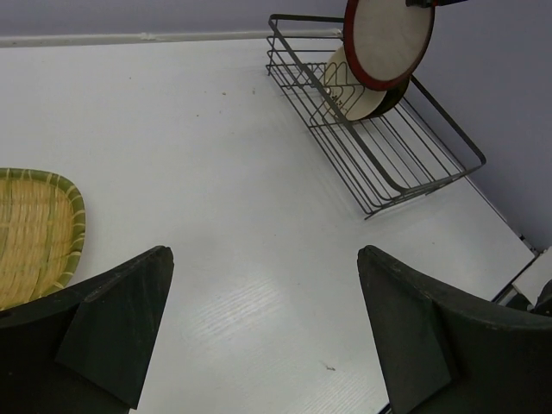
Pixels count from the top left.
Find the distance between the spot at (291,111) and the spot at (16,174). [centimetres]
44.7
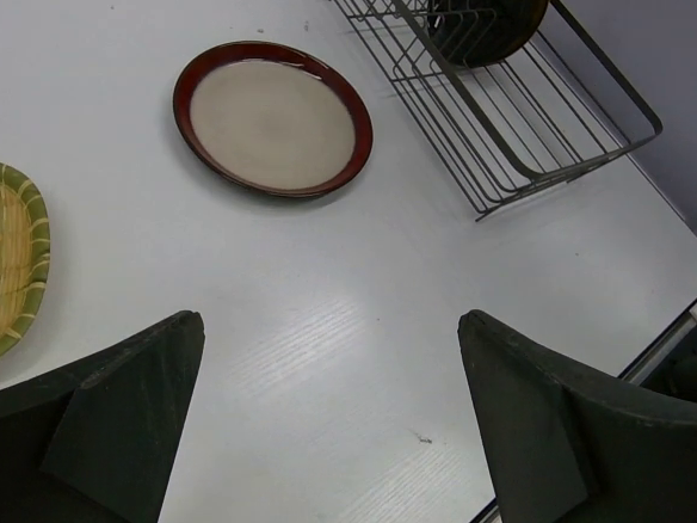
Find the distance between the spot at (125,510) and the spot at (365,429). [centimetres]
30.1
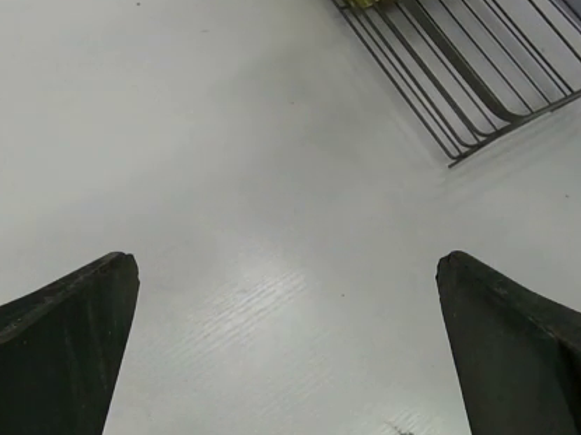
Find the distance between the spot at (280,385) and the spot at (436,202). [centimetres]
22.0
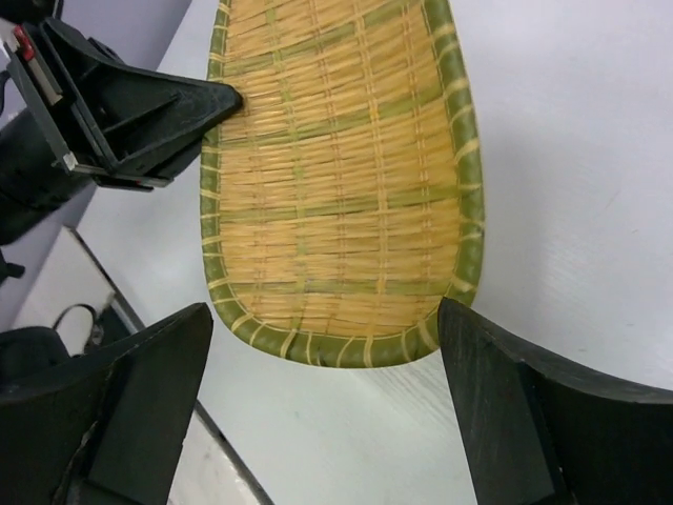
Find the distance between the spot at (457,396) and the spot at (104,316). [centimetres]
52.0
